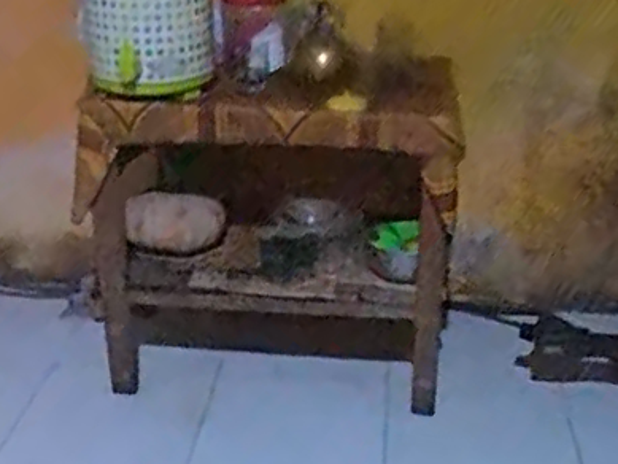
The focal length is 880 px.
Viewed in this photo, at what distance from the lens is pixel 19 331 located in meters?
2.172

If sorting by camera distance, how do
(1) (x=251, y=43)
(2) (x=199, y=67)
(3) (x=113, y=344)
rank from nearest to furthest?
1. (2) (x=199, y=67)
2. (1) (x=251, y=43)
3. (3) (x=113, y=344)

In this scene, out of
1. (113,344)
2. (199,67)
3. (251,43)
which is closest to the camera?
(199,67)

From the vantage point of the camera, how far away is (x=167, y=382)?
2051 mm

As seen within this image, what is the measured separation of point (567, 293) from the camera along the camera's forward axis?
2.094m

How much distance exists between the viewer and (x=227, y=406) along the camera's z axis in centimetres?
202.1

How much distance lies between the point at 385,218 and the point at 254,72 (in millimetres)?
430

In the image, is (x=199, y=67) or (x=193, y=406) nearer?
(x=199, y=67)

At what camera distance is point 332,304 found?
1.876 metres

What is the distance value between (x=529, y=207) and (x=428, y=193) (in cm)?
32.6

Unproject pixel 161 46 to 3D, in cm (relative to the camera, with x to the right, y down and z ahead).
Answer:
(-27.6, -34.5, 165.2)

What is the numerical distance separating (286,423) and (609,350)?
73.7cm

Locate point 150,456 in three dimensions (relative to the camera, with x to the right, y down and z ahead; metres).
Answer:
(-0.362, 0.513, 2.020)

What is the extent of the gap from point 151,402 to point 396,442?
56.9 centimetres

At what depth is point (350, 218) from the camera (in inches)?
71.18

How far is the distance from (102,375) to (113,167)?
588 mm

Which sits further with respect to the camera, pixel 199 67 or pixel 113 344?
pixel 113 344

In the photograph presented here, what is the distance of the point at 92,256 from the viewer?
1.982m

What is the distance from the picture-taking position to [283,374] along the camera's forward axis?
6.637 feet

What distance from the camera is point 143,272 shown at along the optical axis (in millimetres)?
1917

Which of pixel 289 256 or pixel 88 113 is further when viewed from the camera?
pixel 289 256

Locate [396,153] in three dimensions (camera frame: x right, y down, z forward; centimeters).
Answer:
(18.3, -16.5, 184.6)

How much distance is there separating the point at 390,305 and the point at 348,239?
0.163 metres
